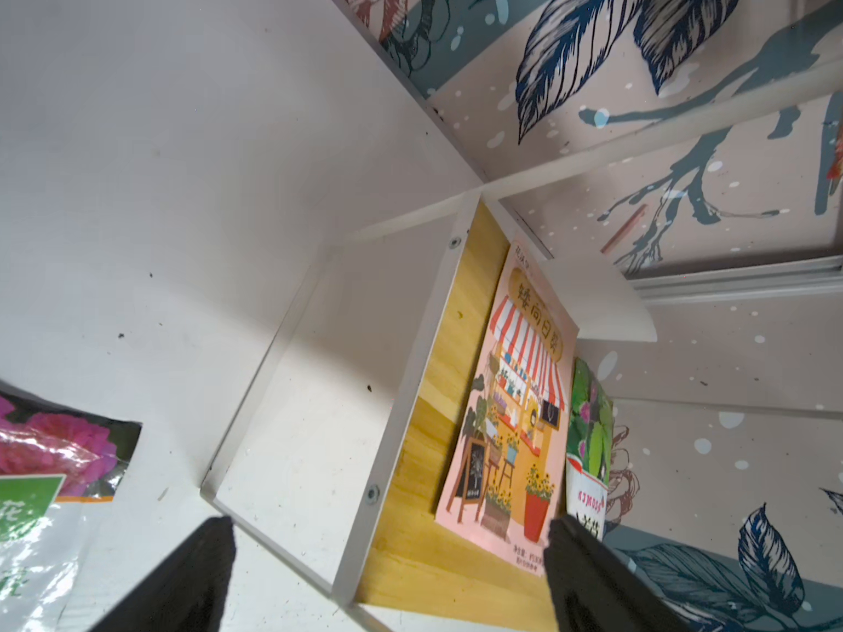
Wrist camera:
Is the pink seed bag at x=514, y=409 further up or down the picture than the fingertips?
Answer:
The pink seed bag at x=514, y=409 is further up in the picture.
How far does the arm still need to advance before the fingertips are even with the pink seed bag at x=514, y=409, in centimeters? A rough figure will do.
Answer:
11 cm or so.
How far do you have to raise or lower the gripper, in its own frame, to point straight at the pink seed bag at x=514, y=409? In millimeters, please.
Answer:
In the gripper's own frame, the vertical correction needed to align with the pink seed bag at x=514, y=409 is 54 mm down.
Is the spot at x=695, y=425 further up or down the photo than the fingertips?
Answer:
The spot at x=695, y=425 is further up in the photo.
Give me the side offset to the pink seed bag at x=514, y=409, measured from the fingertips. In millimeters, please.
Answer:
73 mm to the right to line up with the pink seed bag at x=514, y=409.
